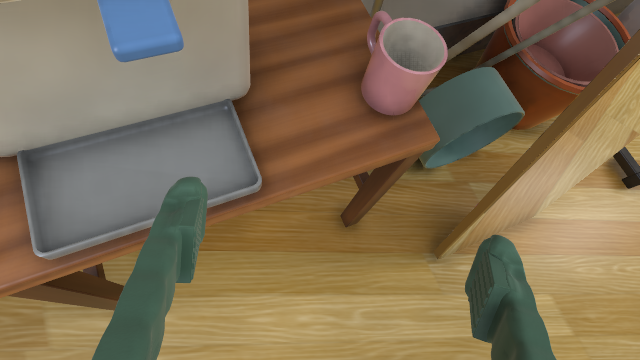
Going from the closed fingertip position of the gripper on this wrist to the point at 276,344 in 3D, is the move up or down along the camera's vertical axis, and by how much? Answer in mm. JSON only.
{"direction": "down", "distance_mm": 304}

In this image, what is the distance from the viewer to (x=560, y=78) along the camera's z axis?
826mm

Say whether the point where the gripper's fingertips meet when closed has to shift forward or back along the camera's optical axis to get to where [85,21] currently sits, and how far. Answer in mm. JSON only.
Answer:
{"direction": "forward", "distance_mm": 98}

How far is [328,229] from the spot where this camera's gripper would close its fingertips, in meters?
0.677

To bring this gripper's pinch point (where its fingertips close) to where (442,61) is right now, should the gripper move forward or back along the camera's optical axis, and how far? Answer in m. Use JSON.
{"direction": "forward", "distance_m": 0.234}

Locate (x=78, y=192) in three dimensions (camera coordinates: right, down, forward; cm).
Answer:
(-24.8, 1.3, 37.8)

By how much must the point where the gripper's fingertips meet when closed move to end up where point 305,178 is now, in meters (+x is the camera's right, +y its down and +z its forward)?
(-0.026, -0.028, 0.254)

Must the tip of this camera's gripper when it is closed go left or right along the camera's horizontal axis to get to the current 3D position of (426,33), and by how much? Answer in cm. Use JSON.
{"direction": "right", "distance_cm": 11.6}

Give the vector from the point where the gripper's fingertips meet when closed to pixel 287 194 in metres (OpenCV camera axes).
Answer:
(-0.047, -0.009, 0.252)

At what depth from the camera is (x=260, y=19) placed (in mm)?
506

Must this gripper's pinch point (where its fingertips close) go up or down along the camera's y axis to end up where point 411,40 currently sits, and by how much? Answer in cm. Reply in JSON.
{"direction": "up", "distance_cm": 19.7}

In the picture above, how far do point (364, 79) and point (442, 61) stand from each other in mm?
99

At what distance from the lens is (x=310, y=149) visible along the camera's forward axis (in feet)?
1.455

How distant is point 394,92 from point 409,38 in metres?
0.076

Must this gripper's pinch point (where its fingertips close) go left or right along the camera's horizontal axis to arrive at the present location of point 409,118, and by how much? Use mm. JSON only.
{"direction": "right", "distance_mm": 108}

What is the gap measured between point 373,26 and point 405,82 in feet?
0.337

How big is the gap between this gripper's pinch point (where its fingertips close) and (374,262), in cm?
68.9

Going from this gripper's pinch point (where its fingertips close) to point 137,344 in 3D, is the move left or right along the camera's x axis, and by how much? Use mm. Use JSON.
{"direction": "left", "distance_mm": 51}

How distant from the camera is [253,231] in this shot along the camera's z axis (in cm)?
81.7

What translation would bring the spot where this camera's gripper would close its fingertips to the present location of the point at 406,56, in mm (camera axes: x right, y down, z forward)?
(102, -185, 300)
